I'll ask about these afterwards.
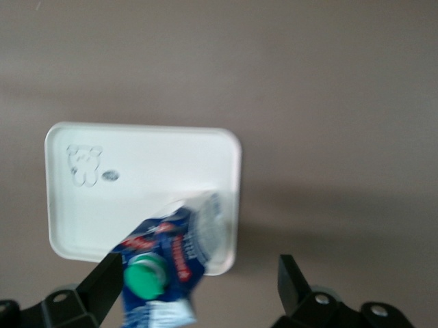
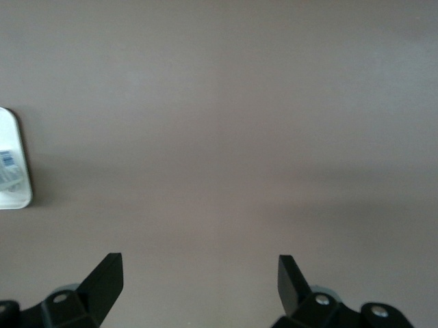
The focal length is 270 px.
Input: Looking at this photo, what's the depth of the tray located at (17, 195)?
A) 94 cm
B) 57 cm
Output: B)
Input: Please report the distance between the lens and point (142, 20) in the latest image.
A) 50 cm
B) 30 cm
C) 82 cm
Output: A)
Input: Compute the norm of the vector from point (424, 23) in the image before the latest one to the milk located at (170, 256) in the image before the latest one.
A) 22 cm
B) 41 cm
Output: B)
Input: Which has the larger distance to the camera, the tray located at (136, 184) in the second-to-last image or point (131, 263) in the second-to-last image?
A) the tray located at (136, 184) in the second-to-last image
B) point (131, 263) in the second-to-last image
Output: A)
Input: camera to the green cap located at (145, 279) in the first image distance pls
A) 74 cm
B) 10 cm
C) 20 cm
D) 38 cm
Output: C)
